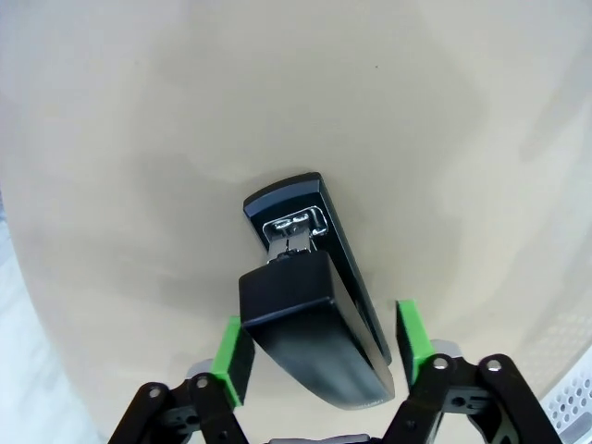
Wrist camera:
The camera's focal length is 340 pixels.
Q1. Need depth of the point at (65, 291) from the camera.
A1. about 165 mm

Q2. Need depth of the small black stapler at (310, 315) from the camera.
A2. about 83 mm

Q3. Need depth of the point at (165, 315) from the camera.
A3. about 169 mm

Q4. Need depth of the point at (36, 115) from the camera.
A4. about 113 mm

